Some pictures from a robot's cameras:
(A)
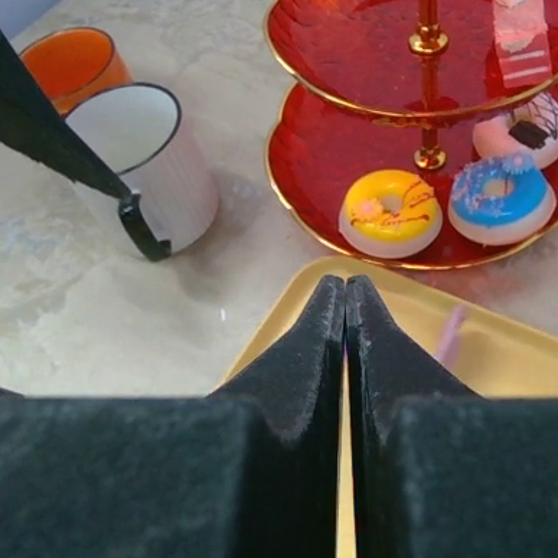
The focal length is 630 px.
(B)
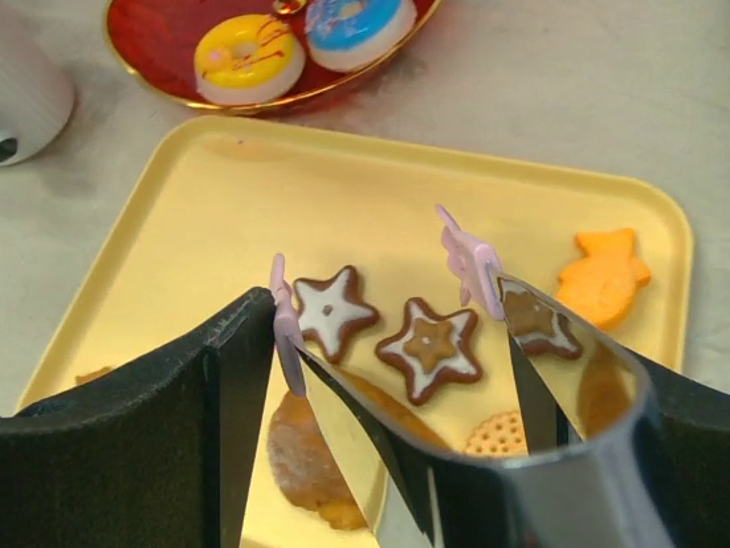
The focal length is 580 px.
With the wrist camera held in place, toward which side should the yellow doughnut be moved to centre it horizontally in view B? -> right
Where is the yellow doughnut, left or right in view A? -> right
